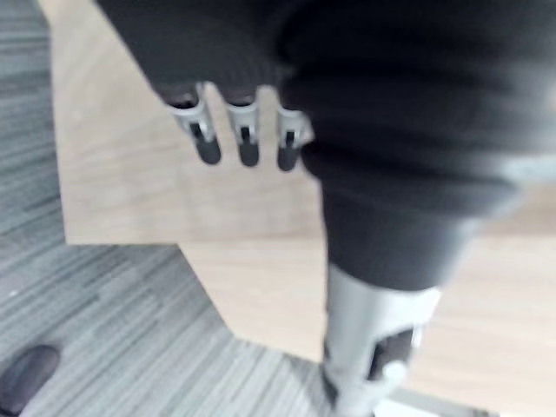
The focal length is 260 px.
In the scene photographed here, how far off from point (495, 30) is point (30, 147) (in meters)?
0.682

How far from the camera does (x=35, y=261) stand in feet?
1.569

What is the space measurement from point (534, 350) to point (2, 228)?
0.824 meters

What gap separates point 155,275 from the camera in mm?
652

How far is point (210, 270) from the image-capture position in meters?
0.669

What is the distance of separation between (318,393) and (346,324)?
138.8 cm

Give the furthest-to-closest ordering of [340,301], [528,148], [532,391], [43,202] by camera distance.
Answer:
[43,202] → [532,391] → [340,301] → [528,148]

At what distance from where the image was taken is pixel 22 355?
452 millimetres

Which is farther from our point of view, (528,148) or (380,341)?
(380,341)

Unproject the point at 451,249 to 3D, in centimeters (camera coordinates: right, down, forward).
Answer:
(3.0, 0.7, 4.8)

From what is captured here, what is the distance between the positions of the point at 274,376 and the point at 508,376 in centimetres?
79.5

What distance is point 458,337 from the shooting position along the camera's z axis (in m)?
0.371

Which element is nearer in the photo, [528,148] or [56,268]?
[528,148]

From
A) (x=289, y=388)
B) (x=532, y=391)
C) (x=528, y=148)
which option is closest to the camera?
(x=528, y=148)

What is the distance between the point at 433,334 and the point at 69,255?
2.203ft

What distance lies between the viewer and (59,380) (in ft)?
1.608

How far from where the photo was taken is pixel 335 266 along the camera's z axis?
63mm

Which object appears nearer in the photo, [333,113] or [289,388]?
[333,113]

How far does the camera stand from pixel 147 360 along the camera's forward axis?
0.620 meters

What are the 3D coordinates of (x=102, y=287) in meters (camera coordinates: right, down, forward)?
(-0.391, 0.156, 0.560)

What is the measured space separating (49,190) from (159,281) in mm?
296

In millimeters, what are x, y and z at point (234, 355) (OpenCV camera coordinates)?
(-158, 450, 830)

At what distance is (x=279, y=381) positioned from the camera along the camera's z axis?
98.8 centimetres
